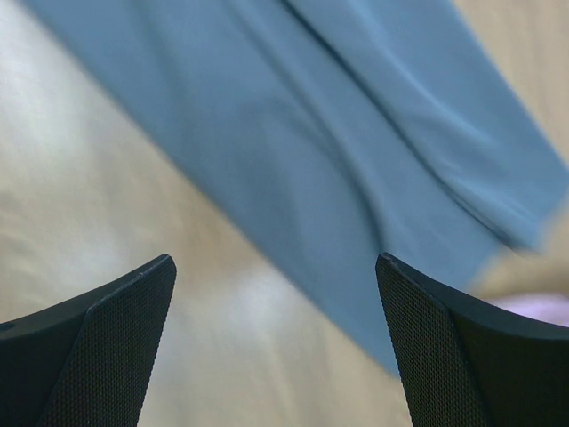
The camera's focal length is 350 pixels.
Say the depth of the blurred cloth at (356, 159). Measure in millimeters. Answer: Roughly 248 mm from the viewpoint.
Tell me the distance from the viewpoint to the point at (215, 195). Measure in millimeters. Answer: That's 226 mm.
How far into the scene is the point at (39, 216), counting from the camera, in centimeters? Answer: That's 20.2 cm.
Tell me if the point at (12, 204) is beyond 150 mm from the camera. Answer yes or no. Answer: Yes
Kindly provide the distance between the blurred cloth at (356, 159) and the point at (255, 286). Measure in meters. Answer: Roughly 0.113 m in a straight line.
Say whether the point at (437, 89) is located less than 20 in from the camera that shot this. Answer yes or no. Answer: Yes
